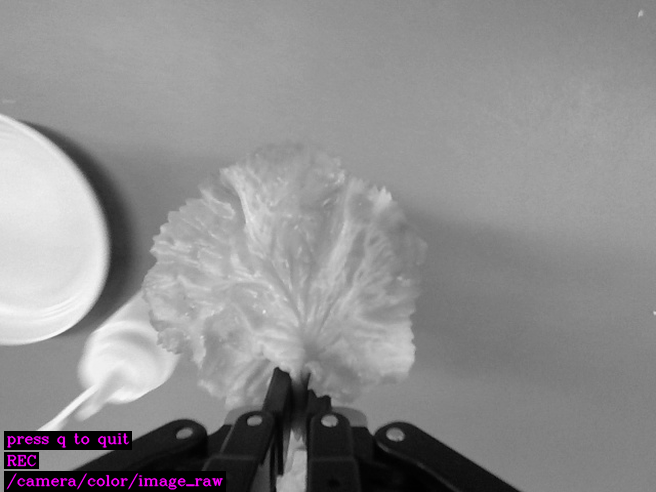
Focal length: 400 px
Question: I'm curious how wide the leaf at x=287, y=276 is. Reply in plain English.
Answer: It measures about 11.0cm.

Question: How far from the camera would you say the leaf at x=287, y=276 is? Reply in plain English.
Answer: It's roughly 14.5cm from the lens.

